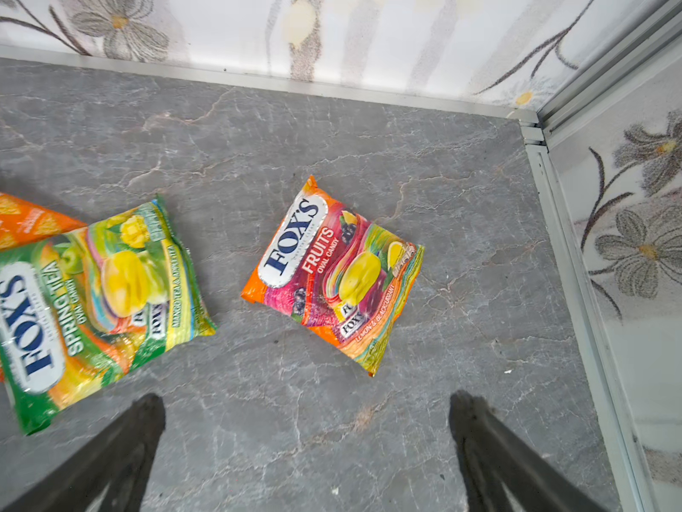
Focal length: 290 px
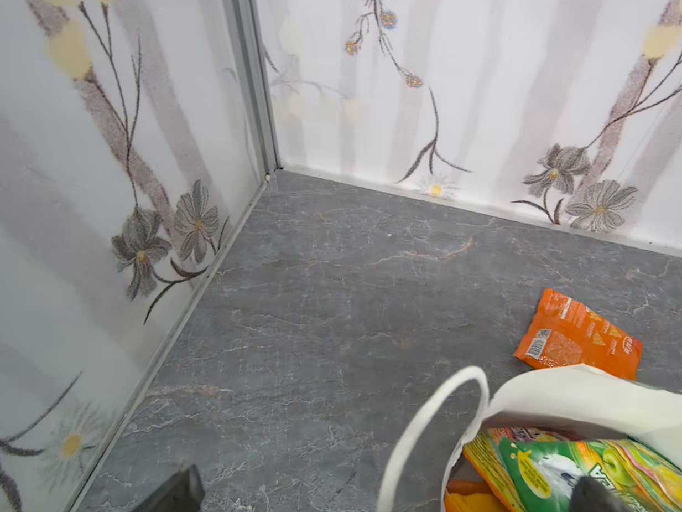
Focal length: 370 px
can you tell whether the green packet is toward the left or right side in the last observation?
Right.

